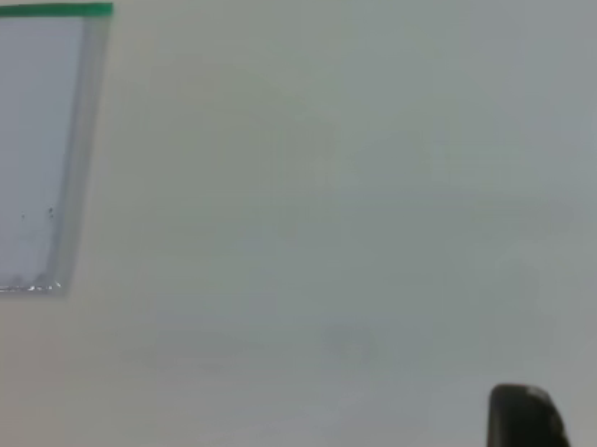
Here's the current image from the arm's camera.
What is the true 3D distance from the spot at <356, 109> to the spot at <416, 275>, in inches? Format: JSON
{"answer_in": 4.9}

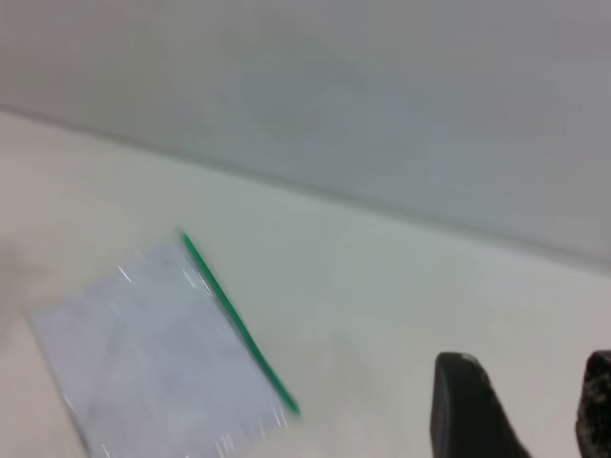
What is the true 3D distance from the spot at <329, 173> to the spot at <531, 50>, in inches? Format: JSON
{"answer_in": 13.0}

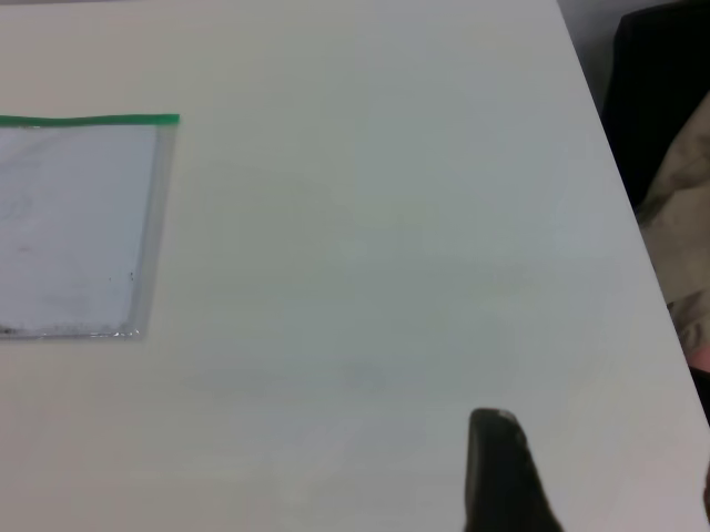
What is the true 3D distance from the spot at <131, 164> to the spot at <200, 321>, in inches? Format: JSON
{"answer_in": 6.8}

